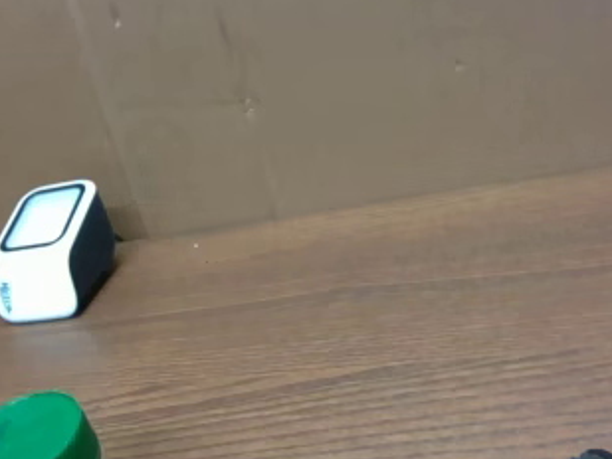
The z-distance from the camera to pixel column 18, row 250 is 22.3 inches.
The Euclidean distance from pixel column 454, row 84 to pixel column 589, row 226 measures 6.7 inches.
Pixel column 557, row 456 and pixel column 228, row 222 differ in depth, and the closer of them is pixel column 557, row 456.
